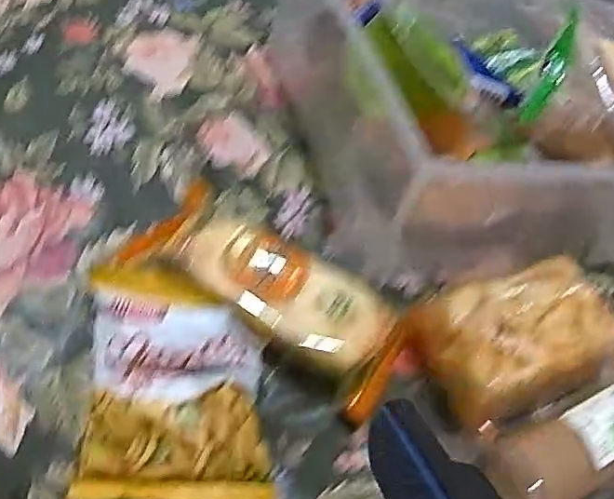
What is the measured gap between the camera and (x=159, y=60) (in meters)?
0.277

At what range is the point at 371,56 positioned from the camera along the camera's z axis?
19.5 cm

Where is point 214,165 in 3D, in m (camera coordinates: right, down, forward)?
(-0.040, -0.037, 0.248)

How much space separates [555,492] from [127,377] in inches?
5.59

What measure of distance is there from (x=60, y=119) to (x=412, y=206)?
0.162 metres

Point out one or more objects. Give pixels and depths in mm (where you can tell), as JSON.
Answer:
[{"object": "floral cloth", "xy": [16, 232], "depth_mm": 202}, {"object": "white label", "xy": [600, 426], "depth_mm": 171}, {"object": "yellow chip bag", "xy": [172, 398], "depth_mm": 171}, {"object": "cracker pack", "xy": [517, 332], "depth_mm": 188}, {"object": "orange packet", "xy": [285, 295], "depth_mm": 193}, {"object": "clear plastic bin", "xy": [554, 204]}]

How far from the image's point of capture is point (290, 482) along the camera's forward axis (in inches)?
7.13

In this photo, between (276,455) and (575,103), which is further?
(575,103)

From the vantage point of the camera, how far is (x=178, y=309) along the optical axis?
0.583ft

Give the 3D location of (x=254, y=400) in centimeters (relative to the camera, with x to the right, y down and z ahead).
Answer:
(-1.6, 4.9, 18.2)

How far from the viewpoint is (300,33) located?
10.12 inches

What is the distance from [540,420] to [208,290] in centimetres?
12.3

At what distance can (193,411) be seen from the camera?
0.563 ft

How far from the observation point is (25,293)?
0.193 metres

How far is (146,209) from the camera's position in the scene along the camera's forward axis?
22.9 cm

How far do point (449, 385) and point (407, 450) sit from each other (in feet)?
0.316

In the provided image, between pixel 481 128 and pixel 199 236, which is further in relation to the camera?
pixel 481 128

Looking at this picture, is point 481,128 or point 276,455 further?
point 481,128
